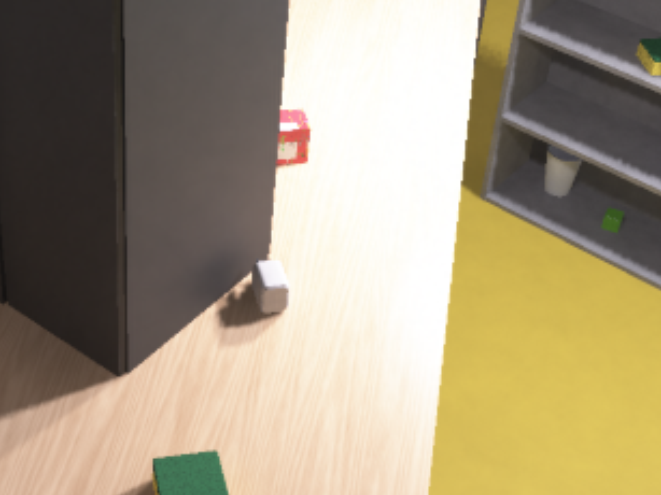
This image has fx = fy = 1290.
the charger at 270,285 depth (from camera) (cm) = 130.3
the spot at 479,427 vs the spot at 9,18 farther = spot at 479,427
straight-line distance the charger at 270,285 to the spot at 479,427 (cm) = 108.1
camera depth of the spot at 82,291 (cm) = 120.2
